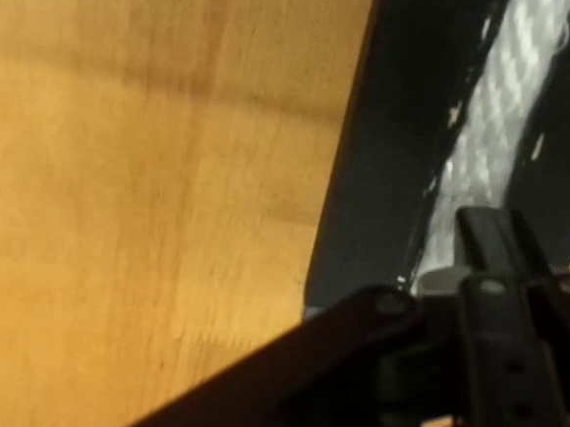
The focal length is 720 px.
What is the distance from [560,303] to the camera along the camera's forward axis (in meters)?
0.12

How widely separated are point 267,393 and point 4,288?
205 millimetres

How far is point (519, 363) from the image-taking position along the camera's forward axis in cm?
9.6

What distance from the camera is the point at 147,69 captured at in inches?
8.84

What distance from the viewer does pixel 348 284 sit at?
194 millimetres

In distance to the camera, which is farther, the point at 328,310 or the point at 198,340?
the point at 198,340

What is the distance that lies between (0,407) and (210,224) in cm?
13.2

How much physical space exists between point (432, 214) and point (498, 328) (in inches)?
2.90

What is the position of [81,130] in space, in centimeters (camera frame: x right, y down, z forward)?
(-6.5, -2.7, 23.8)

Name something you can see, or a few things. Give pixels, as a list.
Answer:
- woven string (521,50)

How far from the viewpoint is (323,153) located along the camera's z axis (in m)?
0.24

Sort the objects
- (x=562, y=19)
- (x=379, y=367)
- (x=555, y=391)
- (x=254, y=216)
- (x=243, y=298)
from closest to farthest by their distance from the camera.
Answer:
(x=555, y=391)
(x=379, y=367)
(x=562, y=19)
(x=254, y=216)
(x=243, y=298)

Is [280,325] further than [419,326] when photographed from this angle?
Yes

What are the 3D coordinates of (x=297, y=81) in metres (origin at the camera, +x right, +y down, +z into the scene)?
(0.004, -0.041, 0.224)

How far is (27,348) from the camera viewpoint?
29.6 centimetres

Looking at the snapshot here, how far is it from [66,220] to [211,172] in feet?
0.18

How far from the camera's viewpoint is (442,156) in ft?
0.56

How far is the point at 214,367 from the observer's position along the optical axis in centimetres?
29.8
